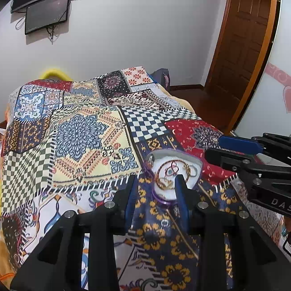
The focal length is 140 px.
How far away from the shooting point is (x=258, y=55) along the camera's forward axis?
0.919m

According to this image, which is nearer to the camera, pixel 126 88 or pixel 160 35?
pixel 126 88

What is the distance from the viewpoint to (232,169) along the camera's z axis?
10.8 centimetres

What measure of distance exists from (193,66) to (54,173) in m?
2.047

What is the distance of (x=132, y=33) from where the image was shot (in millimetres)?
1012

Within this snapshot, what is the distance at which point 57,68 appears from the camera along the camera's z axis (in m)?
0.925

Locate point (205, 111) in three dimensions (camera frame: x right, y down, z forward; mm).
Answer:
(760, -432, 1586)

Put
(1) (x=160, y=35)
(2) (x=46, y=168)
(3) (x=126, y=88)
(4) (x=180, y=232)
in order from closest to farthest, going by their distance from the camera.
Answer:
(4) (x=180, y=232) < (2) (x=46, y=168) < (3) (x=126, y=88) < (1) (x=160, y=35)

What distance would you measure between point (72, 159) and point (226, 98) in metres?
1.978

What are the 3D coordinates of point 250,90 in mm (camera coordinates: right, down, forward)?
(825, -445, 797)

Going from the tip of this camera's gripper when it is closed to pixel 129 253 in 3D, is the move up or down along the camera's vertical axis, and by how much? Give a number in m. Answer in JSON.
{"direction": "down", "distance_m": 0.100}

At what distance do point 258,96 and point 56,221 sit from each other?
4.288 ft

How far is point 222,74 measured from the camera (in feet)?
4.997

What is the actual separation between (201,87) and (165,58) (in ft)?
2.983

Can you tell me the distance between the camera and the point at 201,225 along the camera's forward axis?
2.50 inches

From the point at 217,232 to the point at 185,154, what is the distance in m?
0.186

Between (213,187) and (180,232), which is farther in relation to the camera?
(213,187)

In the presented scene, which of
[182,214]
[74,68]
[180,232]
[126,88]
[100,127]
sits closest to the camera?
[182,214]

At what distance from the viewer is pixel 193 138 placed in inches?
11.86

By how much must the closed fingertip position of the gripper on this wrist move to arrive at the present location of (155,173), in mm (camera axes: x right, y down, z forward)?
(5, 12, 86)

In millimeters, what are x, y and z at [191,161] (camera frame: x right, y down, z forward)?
(78, 27, 224)

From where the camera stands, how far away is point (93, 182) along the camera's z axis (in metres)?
0.217

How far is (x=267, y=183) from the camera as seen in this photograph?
6.8 centimetres

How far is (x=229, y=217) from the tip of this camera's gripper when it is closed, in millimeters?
79

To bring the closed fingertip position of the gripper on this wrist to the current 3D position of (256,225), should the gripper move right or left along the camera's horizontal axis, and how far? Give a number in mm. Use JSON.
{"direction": "right", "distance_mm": 48}

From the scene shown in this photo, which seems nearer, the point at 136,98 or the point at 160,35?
the point at 136,98

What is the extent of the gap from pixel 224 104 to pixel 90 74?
175.3 cm
